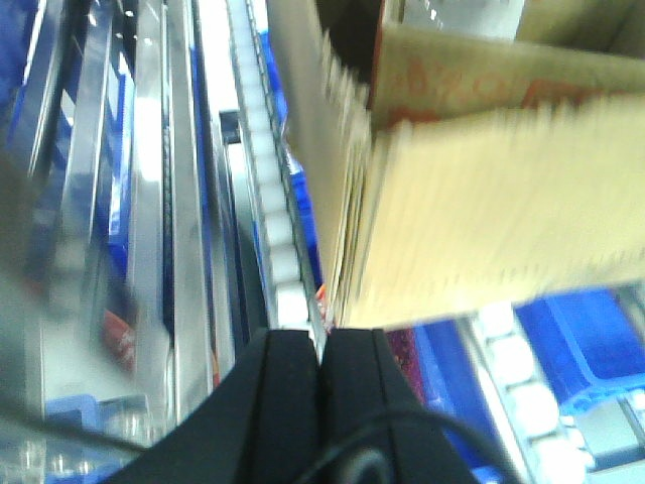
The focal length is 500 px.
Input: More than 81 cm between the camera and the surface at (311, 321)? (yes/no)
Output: no
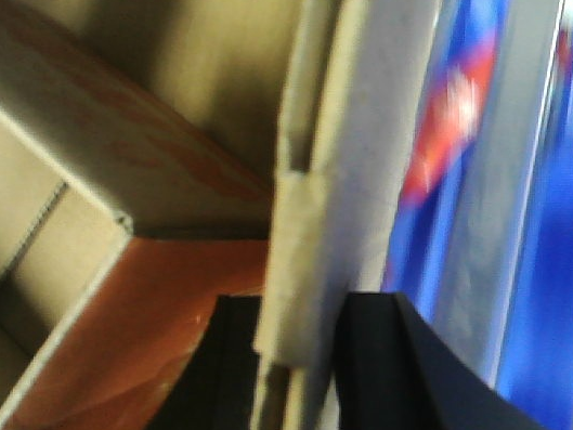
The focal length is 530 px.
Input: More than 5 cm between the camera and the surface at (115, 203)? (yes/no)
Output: yes
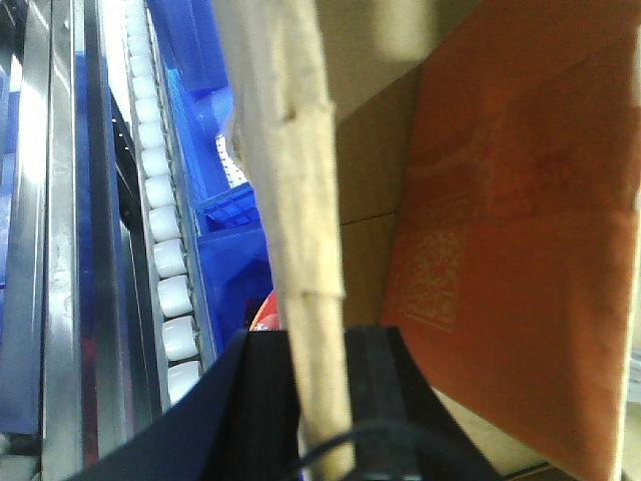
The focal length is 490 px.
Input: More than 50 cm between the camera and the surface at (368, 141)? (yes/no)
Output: no
